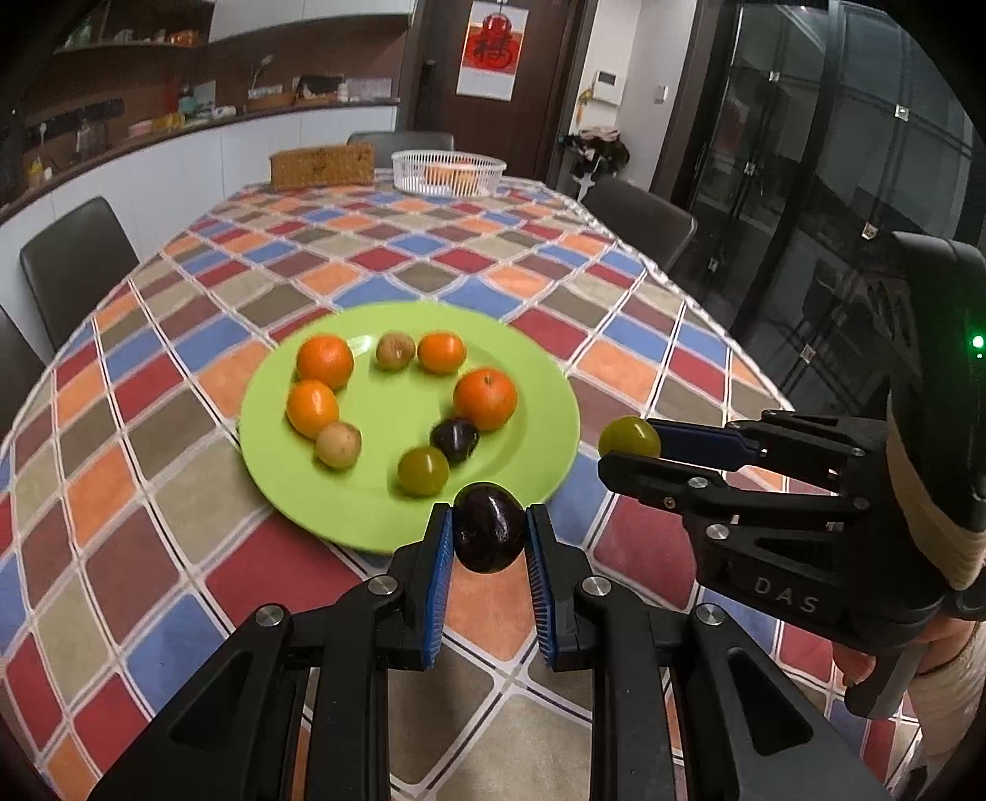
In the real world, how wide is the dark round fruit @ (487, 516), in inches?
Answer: Around 0.9 inches.
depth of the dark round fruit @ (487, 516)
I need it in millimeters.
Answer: Around 109 millimeters.
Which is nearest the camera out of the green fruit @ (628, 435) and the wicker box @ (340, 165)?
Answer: The green fruit.
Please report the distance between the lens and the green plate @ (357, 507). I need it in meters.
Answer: Around 0.178 meters.
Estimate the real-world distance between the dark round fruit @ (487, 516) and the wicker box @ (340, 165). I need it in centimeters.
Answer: Around 89.7 centimeters.
